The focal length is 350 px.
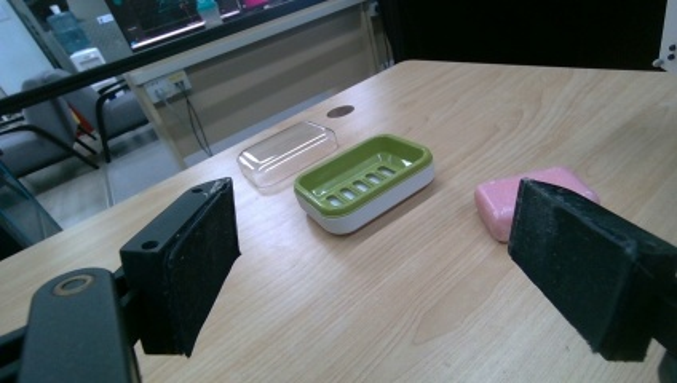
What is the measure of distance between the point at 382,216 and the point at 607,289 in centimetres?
27.3

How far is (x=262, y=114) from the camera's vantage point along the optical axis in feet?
5.259

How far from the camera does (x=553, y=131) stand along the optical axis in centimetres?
37.7

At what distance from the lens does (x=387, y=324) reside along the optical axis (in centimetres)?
24.4

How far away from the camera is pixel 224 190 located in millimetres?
93

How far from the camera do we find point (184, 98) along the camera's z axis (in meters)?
1.420

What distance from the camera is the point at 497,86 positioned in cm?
49.9

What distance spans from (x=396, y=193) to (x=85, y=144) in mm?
3313

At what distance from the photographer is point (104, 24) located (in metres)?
2.838

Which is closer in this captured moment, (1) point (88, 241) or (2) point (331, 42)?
(1) point (88, 241)

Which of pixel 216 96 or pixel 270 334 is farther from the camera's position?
pixel 216 96

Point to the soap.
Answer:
[510, 195]

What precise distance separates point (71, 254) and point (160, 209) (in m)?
0.119

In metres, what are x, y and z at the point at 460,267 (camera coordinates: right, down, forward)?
(0.094, 0.058, 0.267)

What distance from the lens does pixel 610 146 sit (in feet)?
1.098

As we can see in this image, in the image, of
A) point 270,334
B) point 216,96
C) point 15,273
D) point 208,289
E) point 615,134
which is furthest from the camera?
point 216,96

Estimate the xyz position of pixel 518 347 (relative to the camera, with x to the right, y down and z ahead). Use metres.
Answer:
(0.109, 0.094, 0.209)

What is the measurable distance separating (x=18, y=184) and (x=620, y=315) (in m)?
2.286
